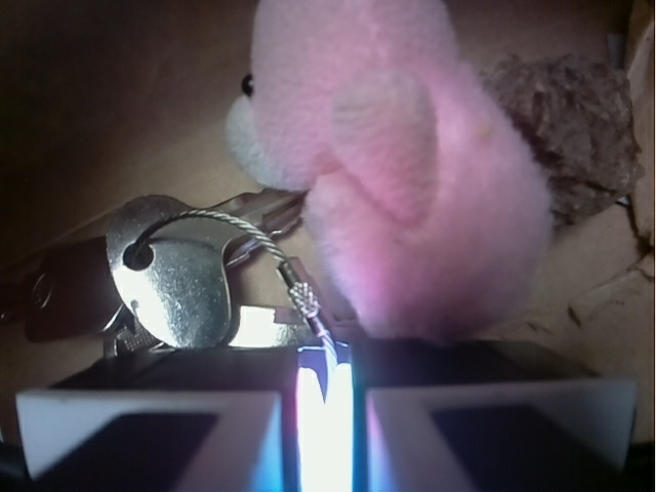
What distance separates the spot at [156, 309] from the camera? A rough figure will do. Say it as you would aloud.
=> Seven centimetres
What distance is the spot at [543, 326] from the camera at? A rough figure will do. Say it as you would aloud.
=> Seven centimetres
Compute the depth of the spot at [187, 124] in camera coordinates. A rough figure will do. Say it as you would aloud.
=> Eight centimetres
Distance between the spot at [216, 188] and the spot at [156, 309] please
A rough figure will do. Say it as you would aloud.
=> Three centimetres
Distance of the spot at [611, 49] from the lens? A rough figure will do. Say it as you would aloud.
=> Seven centimetres
